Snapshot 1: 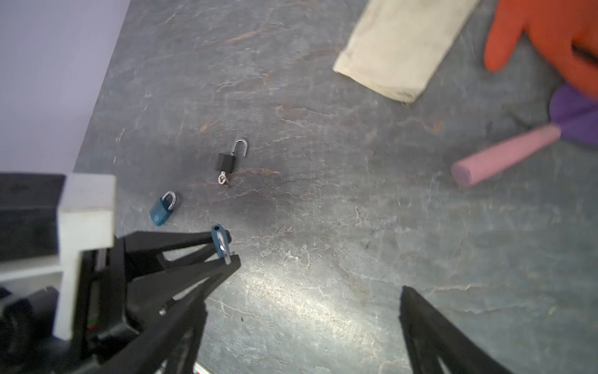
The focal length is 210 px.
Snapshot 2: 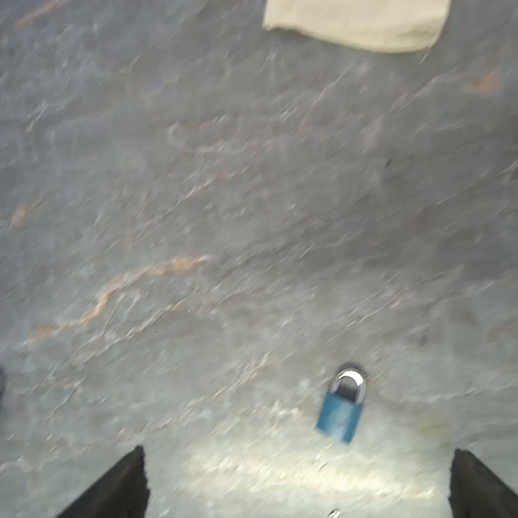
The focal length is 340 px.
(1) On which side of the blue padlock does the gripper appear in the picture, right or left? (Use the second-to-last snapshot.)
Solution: right
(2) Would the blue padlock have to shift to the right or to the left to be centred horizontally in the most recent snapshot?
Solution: left
